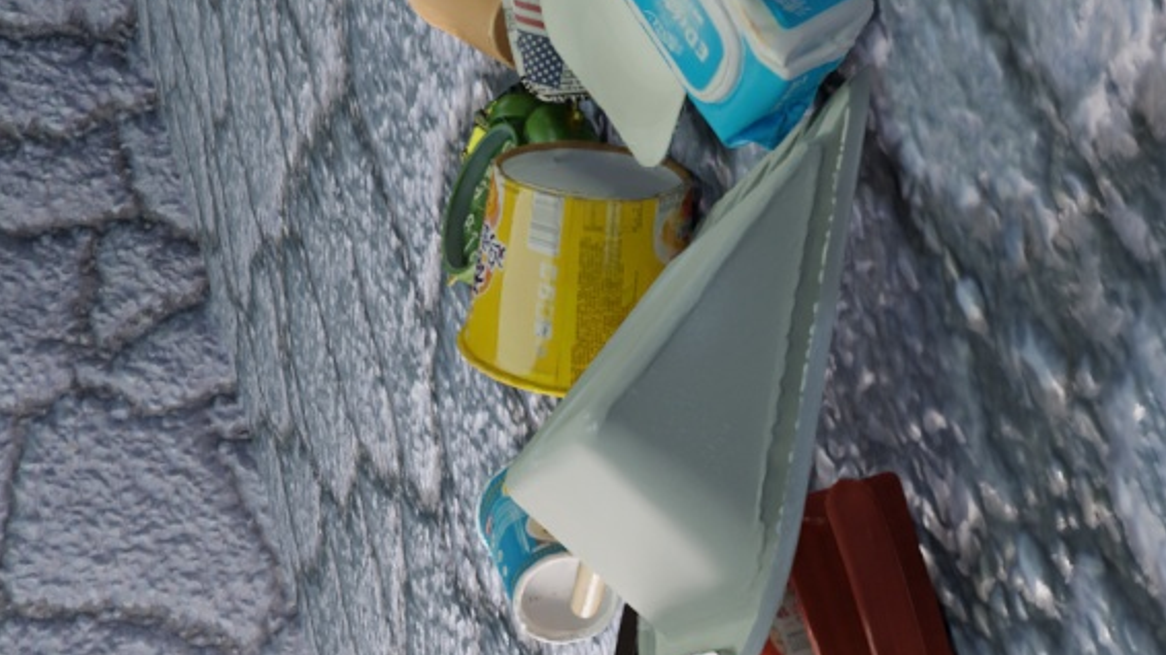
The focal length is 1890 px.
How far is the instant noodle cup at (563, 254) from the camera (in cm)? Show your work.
Edges: (605, 144), (550, 396)
Real span ~ 14.3 cm
Span in the image = sqrt((605 - 550)**2 + (396 - 144)**2) = 258 px
Depth = focal length * real span / span in the image = 1890 * 14.3 / 258 = 104.8 cm
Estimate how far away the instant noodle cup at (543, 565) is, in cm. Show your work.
Edges: (481, 496), (603, 631)
Real span ~ 12.0 cm
Span in the image = sqrt((603 - 481)**2 + (631 - 496)**2) = 182 px
Depth = focal length * real span / span in the image = 1890 * 12.0 / 182 = 124.6 cm
